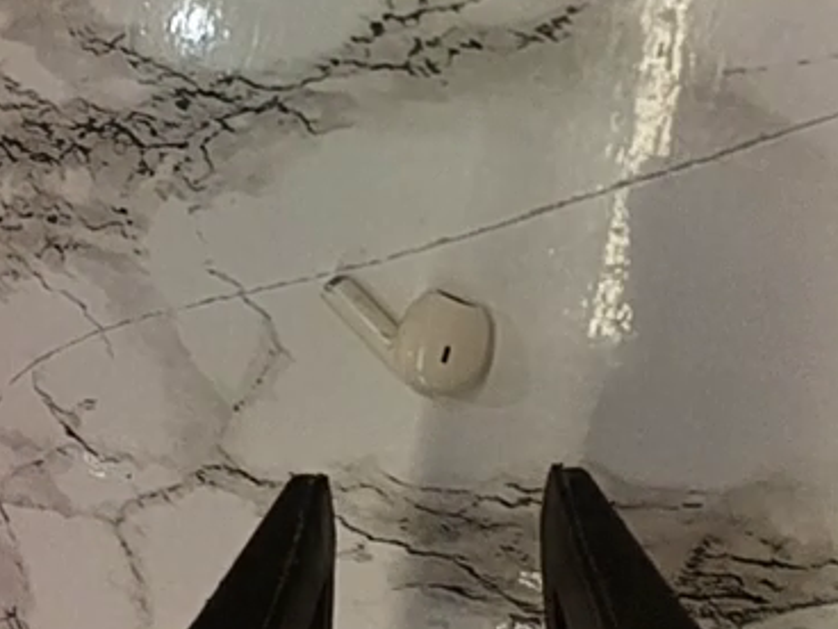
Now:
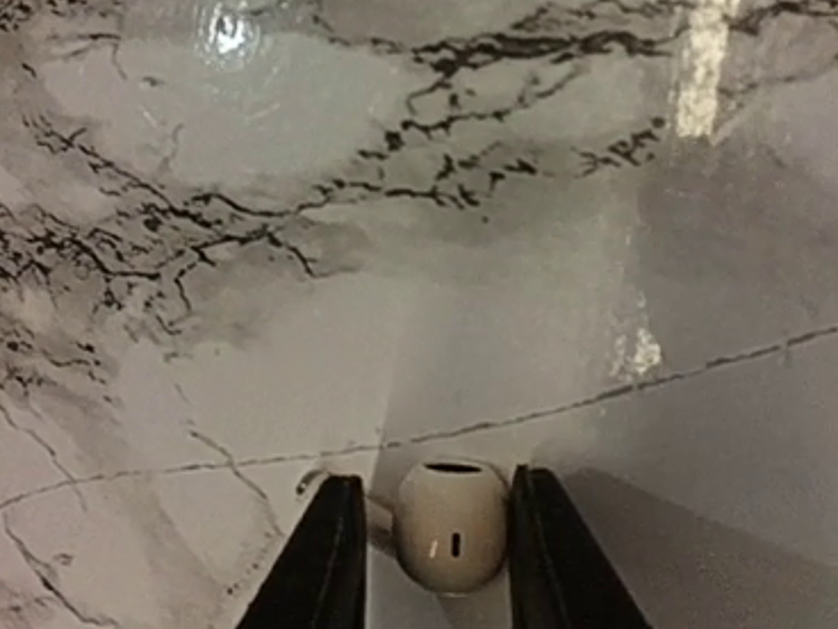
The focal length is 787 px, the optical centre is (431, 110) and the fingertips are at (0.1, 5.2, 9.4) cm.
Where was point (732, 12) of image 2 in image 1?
out of view
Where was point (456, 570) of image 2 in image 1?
[445, 375]
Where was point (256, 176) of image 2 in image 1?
[269, 61]
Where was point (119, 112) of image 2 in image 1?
[156, 19]
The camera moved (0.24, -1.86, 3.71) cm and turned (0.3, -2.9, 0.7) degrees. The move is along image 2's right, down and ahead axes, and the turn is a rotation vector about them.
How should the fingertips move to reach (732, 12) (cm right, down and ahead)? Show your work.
Match in image 1: out of view, so can't triangulate
Estimated depth ≈ 9.5 cm
Right of the camera ≈ 3.8 cm
Down from the camera ≈ -1.2 cm
From the fingertips = (right, down, depth) − fingertips = (3.8, -1.2, 9.5) − (0.1, 5.2, 9.4) = (3.7, -6.4, 0.1) cm
Is that point where the fingertips would close? no
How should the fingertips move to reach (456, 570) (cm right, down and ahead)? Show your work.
Match in image 1: (445, 375)
Lens distortion: too large to triangulate
Estimated depth ≈ 8.8 cm
Right of the camera ≈ 0.3 cm
Down from the camera ≈ 5.8 cm
From the fingertips = (right, down, depth) − fingertips = (0.3, 5.8, 8.8) − (0.1, 5.2, 9.4) = (0.2, 0.6, -0.6) cm
Is that point where the fingertips would close? yes
